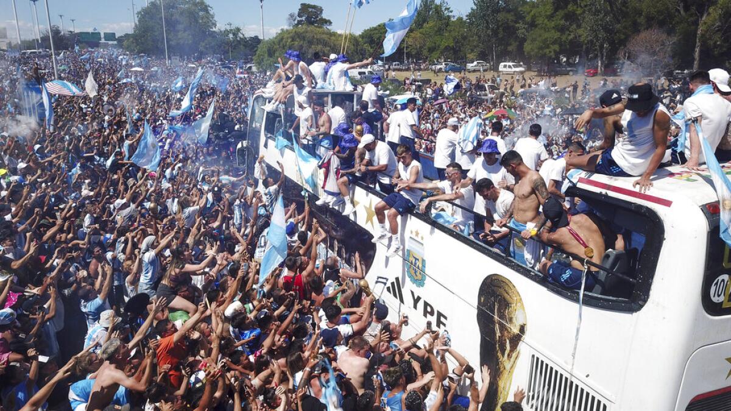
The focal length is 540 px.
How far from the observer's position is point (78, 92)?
18.5 meters

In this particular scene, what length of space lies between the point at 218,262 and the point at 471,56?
5834 centimetres

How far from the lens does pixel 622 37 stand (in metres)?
40.0

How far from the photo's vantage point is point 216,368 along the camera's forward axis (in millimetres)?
3652

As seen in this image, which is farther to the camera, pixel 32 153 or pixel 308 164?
pixel 32 153

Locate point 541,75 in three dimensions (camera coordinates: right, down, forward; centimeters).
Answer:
(1491, -1106, 4612)

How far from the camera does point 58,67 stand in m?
45.2

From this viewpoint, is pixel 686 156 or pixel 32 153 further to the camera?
pixel 32 153

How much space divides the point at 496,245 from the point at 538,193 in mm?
681

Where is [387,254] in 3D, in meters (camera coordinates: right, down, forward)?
(0.23, 0.51, 5.68)

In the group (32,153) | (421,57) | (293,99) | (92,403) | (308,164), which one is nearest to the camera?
(92,403)

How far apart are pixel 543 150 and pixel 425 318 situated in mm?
3044

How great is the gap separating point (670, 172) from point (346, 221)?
4.05 meters

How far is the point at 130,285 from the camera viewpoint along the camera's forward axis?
21.4 ft

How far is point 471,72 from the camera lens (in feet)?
179

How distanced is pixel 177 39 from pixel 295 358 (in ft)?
269

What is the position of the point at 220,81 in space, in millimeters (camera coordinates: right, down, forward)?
(-7092, -6066, 26531)

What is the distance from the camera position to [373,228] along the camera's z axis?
6.09 m

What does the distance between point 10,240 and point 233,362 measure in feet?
13.2

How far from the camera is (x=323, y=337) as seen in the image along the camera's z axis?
16.1ft

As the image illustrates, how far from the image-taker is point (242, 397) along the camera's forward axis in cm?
396

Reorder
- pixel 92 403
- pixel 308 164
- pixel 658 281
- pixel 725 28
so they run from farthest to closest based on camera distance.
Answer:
pixel 725 28 → pixel 308 164 → pixel 92 403 → pixel 658 281

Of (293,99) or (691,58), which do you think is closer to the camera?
(293,99)
